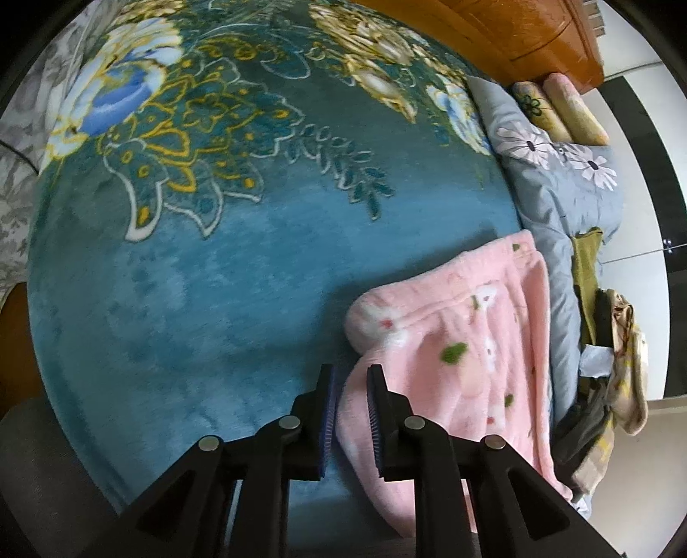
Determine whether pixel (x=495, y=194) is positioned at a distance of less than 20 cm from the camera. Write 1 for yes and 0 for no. 0
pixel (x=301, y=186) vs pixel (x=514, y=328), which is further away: Pixel (x=514, y=328).
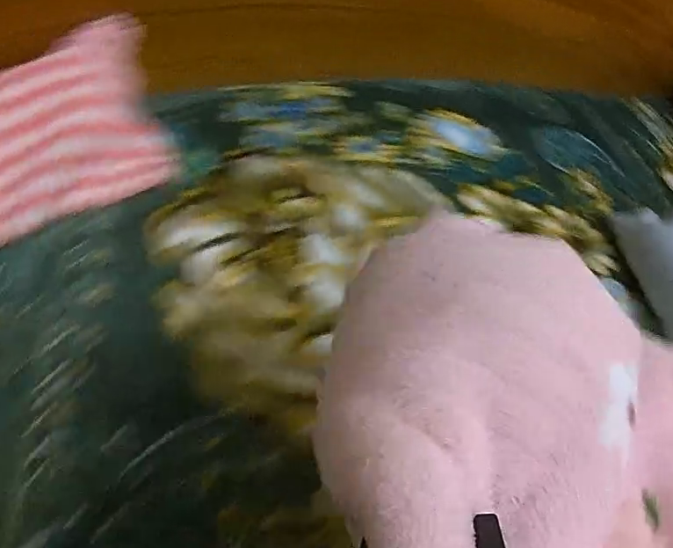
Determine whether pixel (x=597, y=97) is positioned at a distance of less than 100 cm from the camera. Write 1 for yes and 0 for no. 1
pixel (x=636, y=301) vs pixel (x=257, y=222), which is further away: Pixel (x=636, y=301).
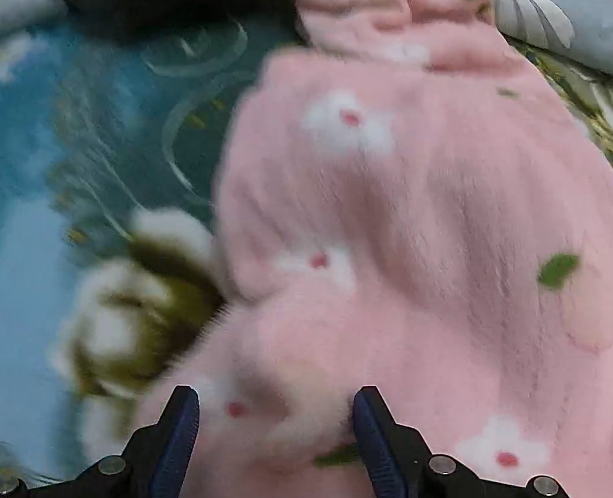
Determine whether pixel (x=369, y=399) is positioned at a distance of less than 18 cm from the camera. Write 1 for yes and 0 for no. 1
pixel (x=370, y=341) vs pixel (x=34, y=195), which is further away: Pixel (x=34, y=195).
